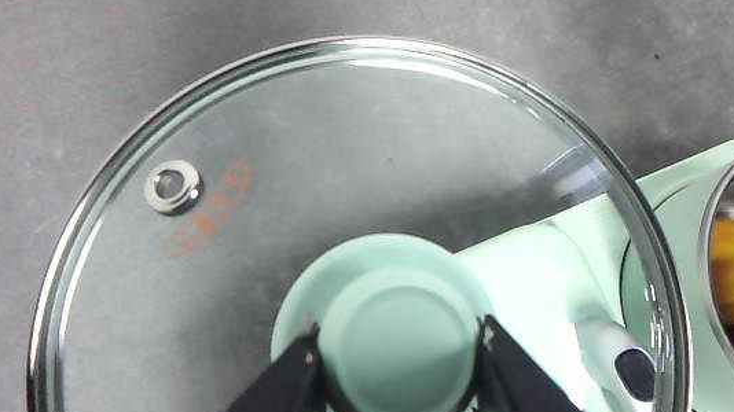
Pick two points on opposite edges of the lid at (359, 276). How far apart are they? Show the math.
True span ≈ 15.1 cm
Endpoints: (46, 273), (673, 279)
Apparent span = √((673 - 46)² + (279 - 273)²) = 627 px
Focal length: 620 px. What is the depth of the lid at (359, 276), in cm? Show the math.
Distance = focal length · true span / apparent span = 620 · 15.1 / 627 = 14.9 cm
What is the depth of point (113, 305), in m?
0.15
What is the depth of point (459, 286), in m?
0.12
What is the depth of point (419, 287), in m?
0.11
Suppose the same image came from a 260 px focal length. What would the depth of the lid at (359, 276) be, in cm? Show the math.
Distance = focal length · true span / apparent span = 260 · 15.1 / 627 = 6.3 cm
